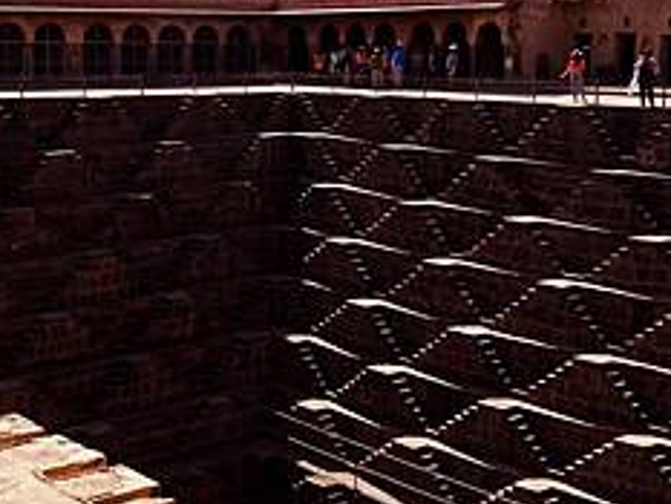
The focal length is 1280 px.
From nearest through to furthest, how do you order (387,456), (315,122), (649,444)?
1. (649,444)
2. (387,456)
3. (315,122)

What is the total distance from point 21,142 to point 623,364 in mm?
9785

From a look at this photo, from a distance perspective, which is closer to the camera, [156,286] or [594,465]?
[594,465]

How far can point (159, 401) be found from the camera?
19.1 m

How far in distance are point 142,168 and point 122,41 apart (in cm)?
934

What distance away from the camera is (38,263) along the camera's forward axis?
18934mm

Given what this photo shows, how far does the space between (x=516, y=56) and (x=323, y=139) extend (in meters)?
5.36

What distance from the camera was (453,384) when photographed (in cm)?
1763

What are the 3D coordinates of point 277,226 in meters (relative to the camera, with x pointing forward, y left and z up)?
(21.80, 0.98, 0.43)

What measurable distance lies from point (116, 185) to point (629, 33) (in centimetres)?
1017

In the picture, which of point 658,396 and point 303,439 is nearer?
point 658,396

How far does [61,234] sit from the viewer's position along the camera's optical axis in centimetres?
1955

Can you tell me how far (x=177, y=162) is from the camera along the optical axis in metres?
21.2

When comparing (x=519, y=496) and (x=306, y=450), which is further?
(x=306, y=450)

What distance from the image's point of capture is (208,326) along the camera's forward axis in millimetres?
20350

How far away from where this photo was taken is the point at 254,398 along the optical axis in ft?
65.4

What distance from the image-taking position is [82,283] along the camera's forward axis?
63.1 ft

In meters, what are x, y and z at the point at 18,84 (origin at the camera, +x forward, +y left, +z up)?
(21.97, 5.40, 2.82)

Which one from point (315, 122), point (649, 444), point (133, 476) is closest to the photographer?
point (133, 476)

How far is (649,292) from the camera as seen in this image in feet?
53.1

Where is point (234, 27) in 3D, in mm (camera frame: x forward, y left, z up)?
(31827, 2480, 5447)

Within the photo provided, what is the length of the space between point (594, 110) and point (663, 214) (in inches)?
82.1

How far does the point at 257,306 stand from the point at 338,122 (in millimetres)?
3504
